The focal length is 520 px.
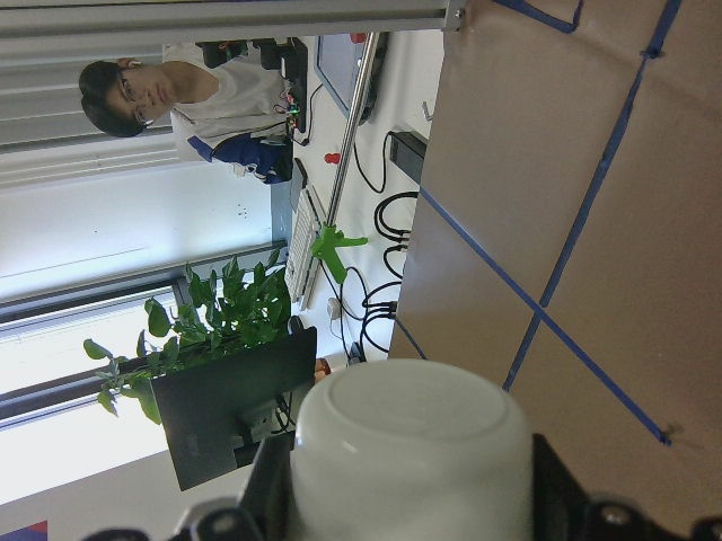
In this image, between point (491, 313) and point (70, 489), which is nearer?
point (491, 313)

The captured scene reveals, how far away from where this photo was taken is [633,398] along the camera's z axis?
44.7 cm

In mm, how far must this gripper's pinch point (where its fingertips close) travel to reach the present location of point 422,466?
57

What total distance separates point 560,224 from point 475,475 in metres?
0.409

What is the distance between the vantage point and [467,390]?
0.134m

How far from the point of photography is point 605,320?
45.5 centimetres

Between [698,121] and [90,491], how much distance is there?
267.0 centimetres

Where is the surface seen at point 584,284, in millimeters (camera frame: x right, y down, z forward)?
(196, 12, 465)

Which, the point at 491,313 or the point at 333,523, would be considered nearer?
the point at 333,523

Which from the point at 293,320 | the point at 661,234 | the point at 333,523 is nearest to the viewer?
the point at 333,523

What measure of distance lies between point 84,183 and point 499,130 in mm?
3436

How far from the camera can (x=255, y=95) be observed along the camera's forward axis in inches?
59.09

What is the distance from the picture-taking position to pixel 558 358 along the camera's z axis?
517mm

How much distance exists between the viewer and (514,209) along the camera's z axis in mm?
526

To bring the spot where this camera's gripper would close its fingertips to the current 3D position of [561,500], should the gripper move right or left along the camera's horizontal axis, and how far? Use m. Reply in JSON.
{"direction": "right", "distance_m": 0.032}

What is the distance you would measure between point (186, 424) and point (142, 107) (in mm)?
821

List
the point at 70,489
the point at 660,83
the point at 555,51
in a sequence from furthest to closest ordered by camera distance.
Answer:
the point at 70,489 → the point at 555,51 → the point at 660,83

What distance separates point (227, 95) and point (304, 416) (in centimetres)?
149.6

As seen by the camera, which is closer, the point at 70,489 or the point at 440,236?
the point at 440,236

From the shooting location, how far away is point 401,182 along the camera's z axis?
34.14 inches

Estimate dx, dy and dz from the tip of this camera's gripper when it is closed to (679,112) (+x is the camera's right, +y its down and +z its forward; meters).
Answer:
(0.203, -0.165, 0.195)

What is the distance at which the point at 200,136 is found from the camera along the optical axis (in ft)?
5.056

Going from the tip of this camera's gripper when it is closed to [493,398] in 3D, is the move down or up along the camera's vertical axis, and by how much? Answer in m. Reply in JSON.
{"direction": "up", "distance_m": 0.026}

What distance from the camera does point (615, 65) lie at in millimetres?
390

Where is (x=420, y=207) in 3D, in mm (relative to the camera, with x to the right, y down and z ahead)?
(75, -83, 691)

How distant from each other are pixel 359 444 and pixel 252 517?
27 mm

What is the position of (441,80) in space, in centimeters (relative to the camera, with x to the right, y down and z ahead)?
(8.7, -21.1, 58.3)
